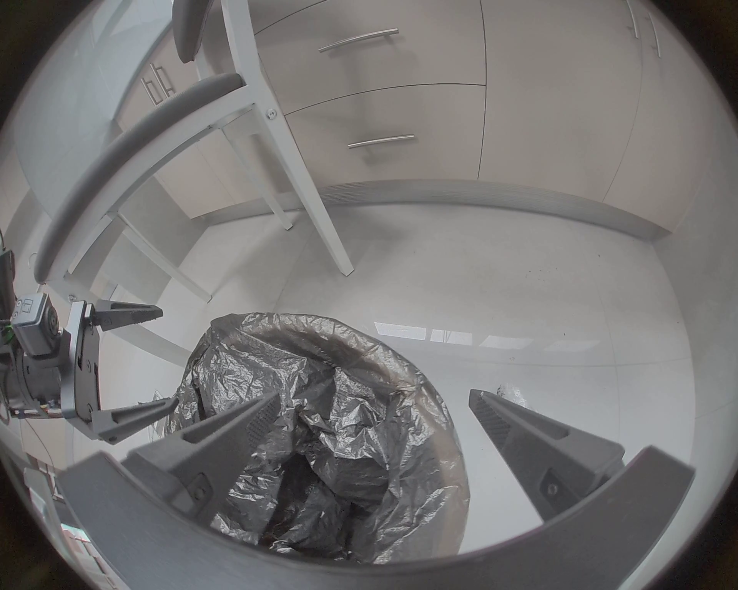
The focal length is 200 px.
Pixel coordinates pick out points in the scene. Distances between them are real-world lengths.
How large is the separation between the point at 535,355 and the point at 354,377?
1.181 ft

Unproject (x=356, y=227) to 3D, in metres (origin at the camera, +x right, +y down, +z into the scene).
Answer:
(-0.044, -0.201, 0.572)

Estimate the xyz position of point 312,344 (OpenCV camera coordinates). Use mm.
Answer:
(-41, 35, 134)

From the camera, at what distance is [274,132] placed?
0.203 meters

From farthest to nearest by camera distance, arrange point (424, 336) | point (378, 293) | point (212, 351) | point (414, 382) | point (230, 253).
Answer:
point (230, 253) → point (378, 293) → point (424, 336) → point (212, 351) → point (414, 382)

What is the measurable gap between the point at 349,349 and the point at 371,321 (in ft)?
0.928

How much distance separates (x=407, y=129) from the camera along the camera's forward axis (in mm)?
358

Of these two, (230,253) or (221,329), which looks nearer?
(221,329)

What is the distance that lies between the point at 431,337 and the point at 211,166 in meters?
0.858

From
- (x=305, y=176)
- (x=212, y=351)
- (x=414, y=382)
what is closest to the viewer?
(x=414, y=382)

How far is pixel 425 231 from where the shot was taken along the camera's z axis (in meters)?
0.509

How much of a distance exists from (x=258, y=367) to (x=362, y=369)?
0.224 ft

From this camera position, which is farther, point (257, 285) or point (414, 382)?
point (257, 285)

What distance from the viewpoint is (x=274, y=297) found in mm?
492

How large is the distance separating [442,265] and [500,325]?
7.13 inches

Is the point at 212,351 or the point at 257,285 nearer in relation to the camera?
the point at 212,351

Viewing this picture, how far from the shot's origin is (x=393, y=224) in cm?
54.7

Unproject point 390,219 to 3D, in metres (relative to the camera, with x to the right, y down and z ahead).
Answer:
(0.057, -0.225, 0.563)

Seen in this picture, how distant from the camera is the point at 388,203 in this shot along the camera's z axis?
60.7 cm

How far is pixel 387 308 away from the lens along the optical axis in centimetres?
41.1

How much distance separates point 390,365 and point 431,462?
0.055 meters

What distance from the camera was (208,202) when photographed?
2.131 feet

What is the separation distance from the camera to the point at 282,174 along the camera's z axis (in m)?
0.508
